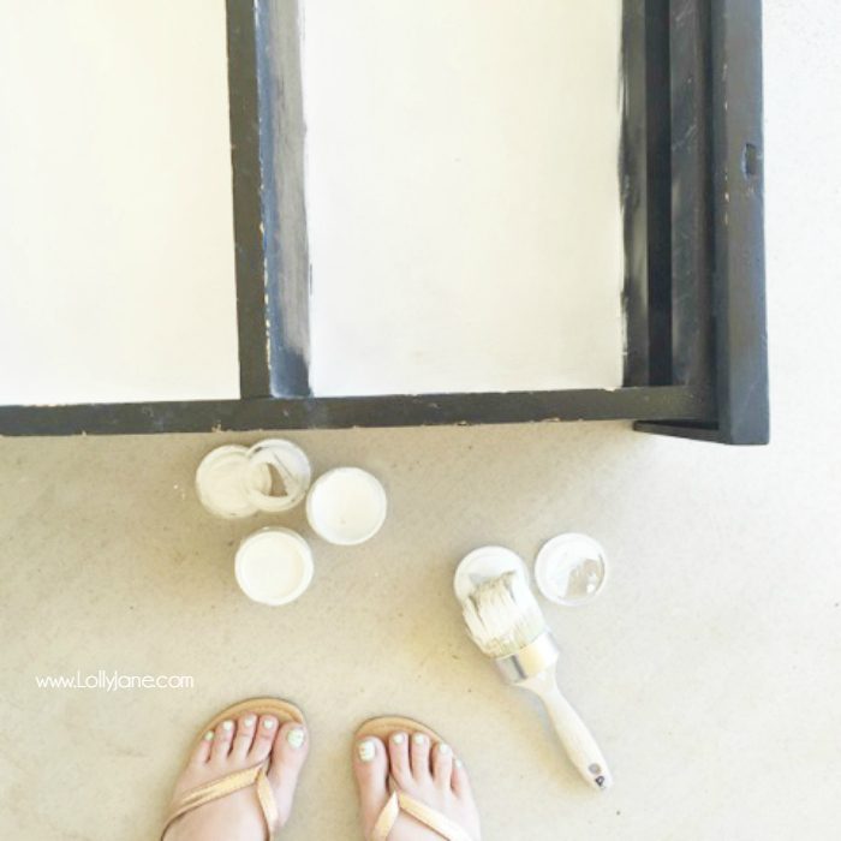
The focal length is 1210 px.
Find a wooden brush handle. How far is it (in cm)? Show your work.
Pixel: (577, 739)
Edges: (544, 686), (606, 789)
Apparent size = sqrt((606 - 544)^2 + (789 - 686)^2) = 120 px
Actual size ≈ 10.4 cm
Distance from the camera = focal length * actual size / apparent size = 1210 * 10.4 / 120 = 104.9 cm
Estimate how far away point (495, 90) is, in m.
0.970
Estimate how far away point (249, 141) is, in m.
0.861
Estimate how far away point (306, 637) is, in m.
1.069
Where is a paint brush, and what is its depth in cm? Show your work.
Pixel: (530, 663)
Edges: (484, 582), (604, 788)
Apparent size = sqrt((604 - 484)^2 + (788 - 582)^2) = 238 px
Actual size ≈ 20.3 cm
Distance from the camera = focal length * actual size / apparent size = 1210 * 20.3 / 238 = 103.2 cm
